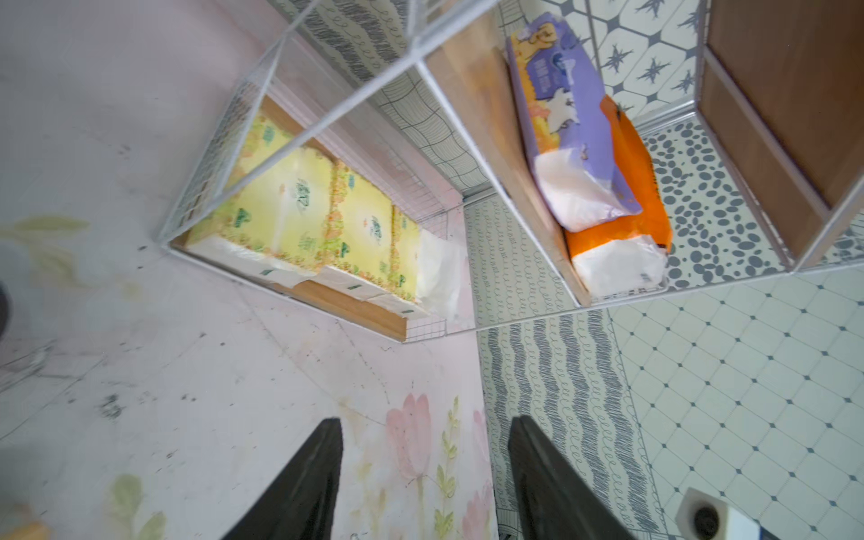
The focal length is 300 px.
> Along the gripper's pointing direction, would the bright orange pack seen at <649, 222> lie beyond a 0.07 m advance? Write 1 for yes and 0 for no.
1
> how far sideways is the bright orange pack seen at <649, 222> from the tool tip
Looks like 0.175 m to the right.
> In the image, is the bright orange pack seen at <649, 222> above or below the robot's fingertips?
In the image, the bright orange pack seen at <649, 222> is above the robot's fingertips.
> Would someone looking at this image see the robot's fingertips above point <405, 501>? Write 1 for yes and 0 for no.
1.
